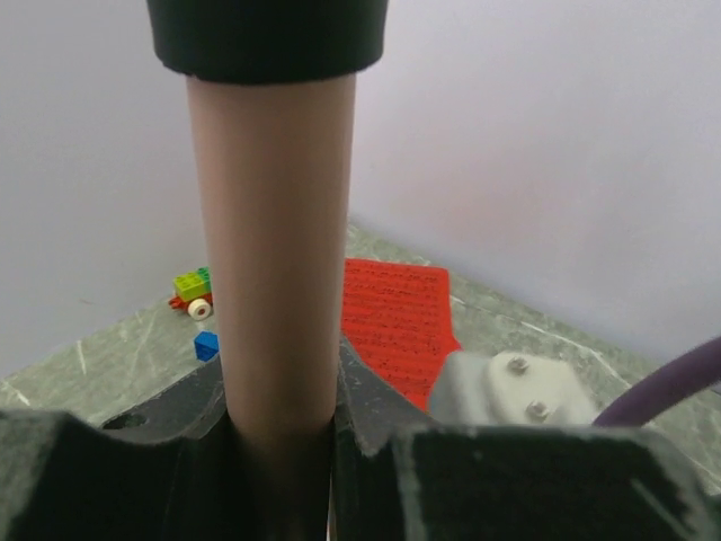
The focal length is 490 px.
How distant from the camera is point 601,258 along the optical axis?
66.2 cm

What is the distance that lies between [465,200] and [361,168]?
20.5 centimetres

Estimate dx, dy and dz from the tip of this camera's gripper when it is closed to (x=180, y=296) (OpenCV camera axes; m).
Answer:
(-0.218, 0.017, 0.478)

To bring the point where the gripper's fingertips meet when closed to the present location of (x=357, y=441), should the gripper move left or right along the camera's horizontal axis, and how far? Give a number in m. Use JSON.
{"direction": "right", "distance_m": 0.020}

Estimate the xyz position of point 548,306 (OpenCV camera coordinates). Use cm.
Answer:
(27.1, 5.2, 73.6)

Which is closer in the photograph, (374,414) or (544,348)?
(374,414)

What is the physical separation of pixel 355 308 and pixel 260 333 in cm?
60.7

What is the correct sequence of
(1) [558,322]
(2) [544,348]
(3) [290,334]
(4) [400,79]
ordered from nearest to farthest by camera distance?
(3) [290,334] < (2) [544,348] < (1) [558,322] < (4) [400,79]

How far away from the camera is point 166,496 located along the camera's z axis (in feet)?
0.179

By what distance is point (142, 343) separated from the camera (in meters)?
0.591

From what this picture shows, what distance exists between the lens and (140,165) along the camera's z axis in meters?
0.571

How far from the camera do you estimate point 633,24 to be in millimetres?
540

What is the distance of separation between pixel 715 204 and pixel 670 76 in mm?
147

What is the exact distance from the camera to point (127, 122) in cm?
54.0

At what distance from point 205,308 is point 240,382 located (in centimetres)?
58.1

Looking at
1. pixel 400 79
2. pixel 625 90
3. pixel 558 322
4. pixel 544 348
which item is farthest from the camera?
pixel 400 79

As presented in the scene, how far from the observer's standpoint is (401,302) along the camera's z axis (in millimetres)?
698

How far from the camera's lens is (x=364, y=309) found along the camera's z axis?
26.74 inches

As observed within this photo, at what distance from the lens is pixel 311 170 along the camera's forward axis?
0.063 meters

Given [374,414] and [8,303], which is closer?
[374,414]

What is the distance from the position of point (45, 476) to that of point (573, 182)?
2.259ft

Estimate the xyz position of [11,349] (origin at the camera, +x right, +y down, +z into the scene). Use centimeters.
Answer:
(-40.7, 9.3, 52.8)

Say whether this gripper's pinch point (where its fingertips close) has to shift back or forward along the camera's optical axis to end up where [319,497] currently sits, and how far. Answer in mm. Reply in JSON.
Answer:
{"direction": "back", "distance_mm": 45}

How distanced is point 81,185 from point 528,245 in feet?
1.939

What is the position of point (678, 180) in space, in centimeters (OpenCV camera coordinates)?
(35.3, -10.0, 57.3)

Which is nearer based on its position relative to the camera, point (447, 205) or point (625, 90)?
point (625, 90)

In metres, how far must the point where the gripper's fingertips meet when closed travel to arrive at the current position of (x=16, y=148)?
0.475
